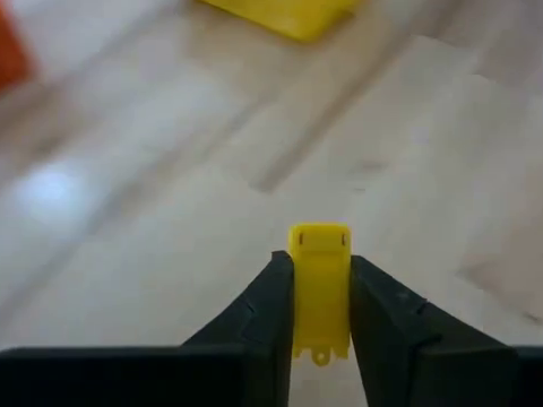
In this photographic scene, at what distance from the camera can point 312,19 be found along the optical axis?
9.37 inches

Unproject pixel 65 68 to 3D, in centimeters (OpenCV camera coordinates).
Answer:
(-14.3, -9.4, 26.0)

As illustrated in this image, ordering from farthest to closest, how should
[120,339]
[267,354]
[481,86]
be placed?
[481,86] → [120,339] → [267,354]

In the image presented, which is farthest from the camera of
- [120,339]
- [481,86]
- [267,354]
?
[481,86]

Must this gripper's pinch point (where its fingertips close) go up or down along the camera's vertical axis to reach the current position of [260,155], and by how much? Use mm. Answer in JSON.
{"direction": "up", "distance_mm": 47}

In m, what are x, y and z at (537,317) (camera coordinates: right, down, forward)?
(0.111, 0.047, 0.145)

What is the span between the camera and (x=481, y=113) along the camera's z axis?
0.208m

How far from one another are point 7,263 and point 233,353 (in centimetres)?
19.0

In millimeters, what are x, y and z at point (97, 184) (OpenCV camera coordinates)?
(-93, -10, 201)

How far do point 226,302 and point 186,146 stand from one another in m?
0.096

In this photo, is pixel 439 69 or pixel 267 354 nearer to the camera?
pixel 267 354

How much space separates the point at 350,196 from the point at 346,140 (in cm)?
3.7

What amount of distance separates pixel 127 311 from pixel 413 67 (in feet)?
0.717

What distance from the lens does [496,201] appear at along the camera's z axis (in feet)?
0.578

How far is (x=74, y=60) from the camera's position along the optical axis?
0.867 ft

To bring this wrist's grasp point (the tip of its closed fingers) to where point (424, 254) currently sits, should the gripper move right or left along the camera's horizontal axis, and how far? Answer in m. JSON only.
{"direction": "right", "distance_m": 0.055}

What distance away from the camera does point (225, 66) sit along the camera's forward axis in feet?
0.815

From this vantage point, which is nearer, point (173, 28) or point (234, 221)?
point (234, 221)

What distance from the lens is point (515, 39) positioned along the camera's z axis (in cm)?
24.2

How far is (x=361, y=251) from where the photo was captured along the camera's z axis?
16.8cm

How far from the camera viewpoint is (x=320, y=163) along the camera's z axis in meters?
0.198

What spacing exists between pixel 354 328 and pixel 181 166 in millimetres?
143

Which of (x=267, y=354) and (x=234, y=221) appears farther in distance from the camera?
(x=234, y=221)

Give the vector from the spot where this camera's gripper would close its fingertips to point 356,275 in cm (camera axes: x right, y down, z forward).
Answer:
(0.6, -0.2, -1.9)

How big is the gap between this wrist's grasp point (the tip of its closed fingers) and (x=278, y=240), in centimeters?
6.7

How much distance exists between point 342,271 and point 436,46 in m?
0.212

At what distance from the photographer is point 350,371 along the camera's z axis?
141 millimetres
